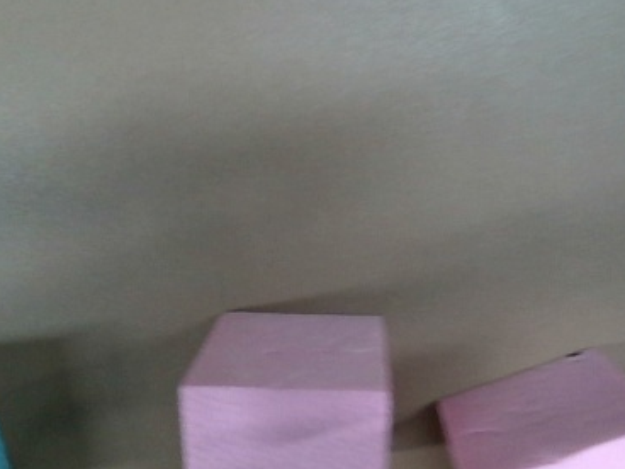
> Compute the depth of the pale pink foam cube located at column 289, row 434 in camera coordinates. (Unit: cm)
18.7 centimeters
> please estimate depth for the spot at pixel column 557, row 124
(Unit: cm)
22.2 centimeters
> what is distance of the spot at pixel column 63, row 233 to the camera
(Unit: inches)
9.5 inches
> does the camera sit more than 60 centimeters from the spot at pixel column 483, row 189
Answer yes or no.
no
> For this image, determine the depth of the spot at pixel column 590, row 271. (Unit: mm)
234 millimeters
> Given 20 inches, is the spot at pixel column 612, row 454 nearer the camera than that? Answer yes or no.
yes
